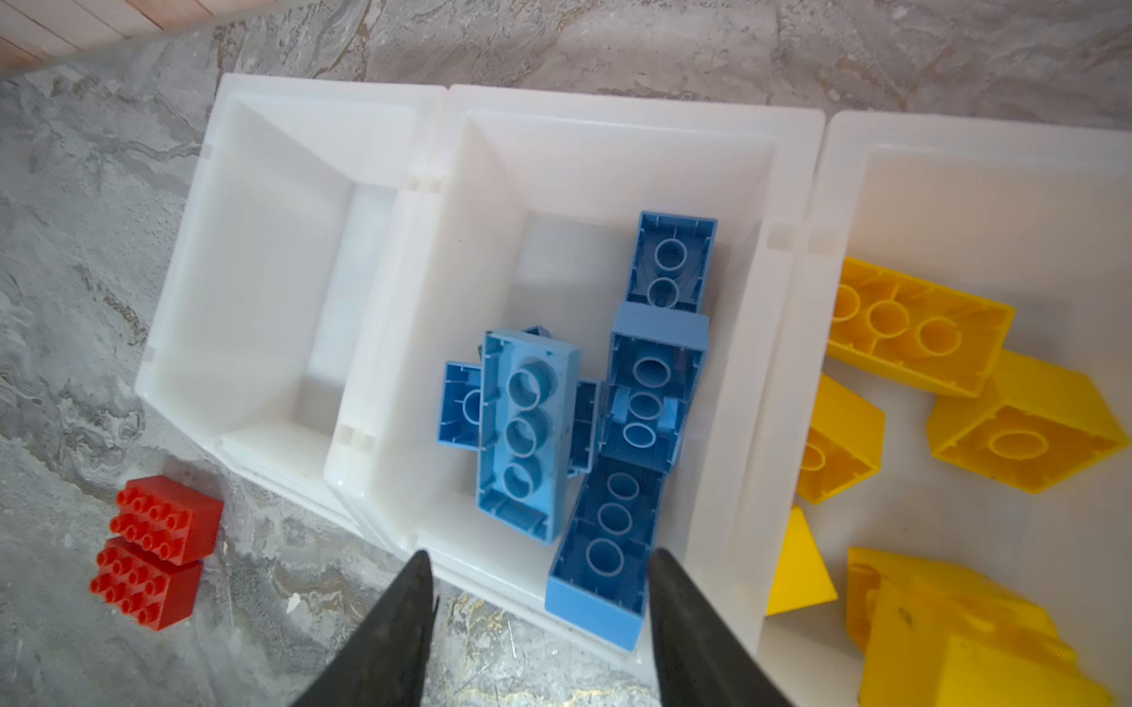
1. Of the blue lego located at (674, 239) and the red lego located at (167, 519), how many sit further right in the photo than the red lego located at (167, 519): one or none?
one
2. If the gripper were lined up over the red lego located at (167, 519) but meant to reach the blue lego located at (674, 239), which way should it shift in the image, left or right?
right
